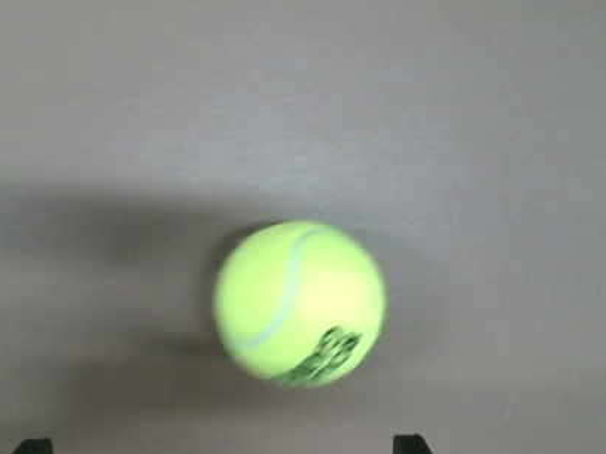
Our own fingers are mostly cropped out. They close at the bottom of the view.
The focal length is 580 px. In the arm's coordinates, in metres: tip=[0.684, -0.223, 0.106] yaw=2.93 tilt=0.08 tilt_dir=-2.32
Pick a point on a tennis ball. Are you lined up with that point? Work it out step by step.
Tennis ball: pixel (300, 289)
Going straight down, the gripper lands at: (228, 354)
Error right in the picture ≈ 0.029 m
Error up in the picture ≈ 0.038 m
Picture right, in the arm's axes = (cos(yaw), sin(yaw)) = (cos(2.93), sin(2.93)) = (-0.978, 0.210)
Picture up, in the arm's axes = (-sin(yaw), cos(yaw)) = (-0.210, -0.978)
Move = error right × picture right + error up × picture up = 0.029 × (-0.978, 0.210) + 0.038 × (-0.210, -0.978) = (-0.036, -0.031) m
New position = tip + move = (0.684, -0.223) + (-0.036, -0.031) = (0.648, -0.254) m
Length of the move = √((-0.036)² + (-0.031)²) = 0.048 m
Lined up (within 0.02 m)? 0.048 ≥ 0.02, so no
